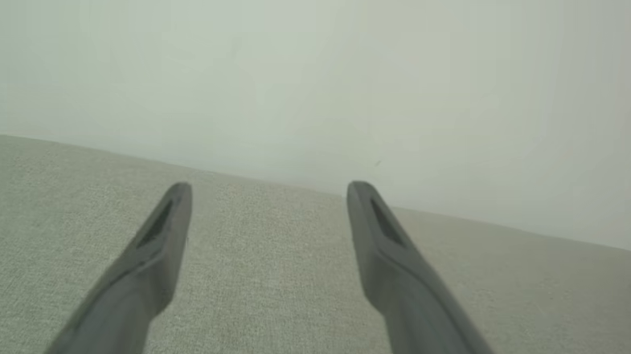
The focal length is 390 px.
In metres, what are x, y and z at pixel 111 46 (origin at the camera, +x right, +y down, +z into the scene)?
(-0.287, -0.185, 0.517)

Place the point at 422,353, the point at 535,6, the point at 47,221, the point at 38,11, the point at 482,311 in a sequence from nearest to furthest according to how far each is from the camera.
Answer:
the point at 422,353 → the point at 47,221 → the point at 482,311 → the point at 38,11 → the point at 535,6

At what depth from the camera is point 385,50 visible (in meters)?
0.583

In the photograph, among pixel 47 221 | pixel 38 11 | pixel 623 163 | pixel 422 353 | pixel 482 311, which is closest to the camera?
pixel 422 353

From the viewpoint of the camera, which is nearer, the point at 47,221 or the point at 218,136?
the point at 47,221

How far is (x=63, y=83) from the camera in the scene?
0.525 meters

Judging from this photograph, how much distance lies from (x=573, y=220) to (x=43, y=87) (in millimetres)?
931

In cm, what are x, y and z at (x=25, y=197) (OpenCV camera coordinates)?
(-24.8, 1.7, 30.0)

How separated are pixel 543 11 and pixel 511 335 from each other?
48.6cm

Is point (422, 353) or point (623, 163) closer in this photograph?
point (422, 353)

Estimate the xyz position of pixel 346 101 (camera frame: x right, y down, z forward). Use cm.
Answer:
(4.7, -11.5, 60.6)

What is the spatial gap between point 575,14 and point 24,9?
0.783 metres

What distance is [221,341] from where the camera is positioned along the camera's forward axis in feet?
0.765

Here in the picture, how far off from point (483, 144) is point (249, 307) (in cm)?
53.7

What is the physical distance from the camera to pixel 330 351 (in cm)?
25.2

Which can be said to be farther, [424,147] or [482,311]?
[424,147]

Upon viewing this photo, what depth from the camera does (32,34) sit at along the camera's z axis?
49.2cm

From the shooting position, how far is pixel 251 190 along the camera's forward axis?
423mm

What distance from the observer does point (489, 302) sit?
14.00 inches

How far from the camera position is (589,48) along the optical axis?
63.0 cm

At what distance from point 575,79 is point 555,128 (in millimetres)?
80

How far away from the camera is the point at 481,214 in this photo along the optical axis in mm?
728

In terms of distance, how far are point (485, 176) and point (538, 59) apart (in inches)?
7.72
